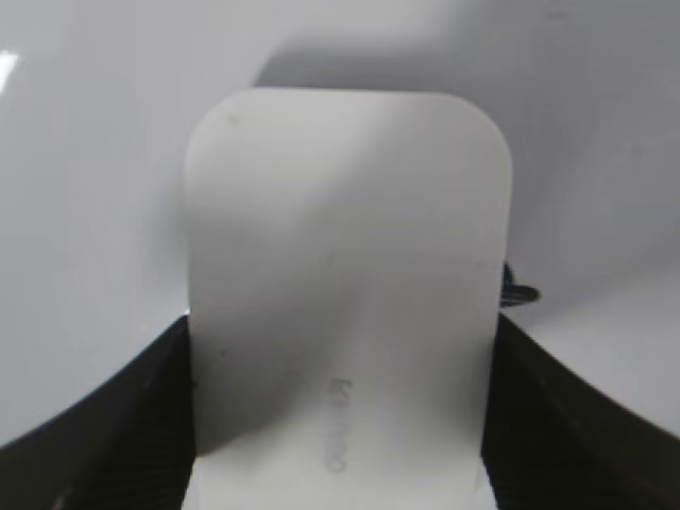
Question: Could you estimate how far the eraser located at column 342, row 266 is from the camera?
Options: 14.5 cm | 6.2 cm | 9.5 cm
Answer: 9.5 cm

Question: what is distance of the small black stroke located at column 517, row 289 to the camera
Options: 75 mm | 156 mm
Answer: 156 mm

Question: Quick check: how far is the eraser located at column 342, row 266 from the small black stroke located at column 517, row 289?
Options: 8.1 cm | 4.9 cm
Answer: 8.1 cm

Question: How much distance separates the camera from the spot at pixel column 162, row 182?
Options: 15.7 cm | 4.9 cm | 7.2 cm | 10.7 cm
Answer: 15.7 cm

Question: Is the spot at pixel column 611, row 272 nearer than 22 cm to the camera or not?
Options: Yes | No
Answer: Yes

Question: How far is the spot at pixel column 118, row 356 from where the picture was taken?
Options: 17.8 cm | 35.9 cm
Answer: 17.8 cm

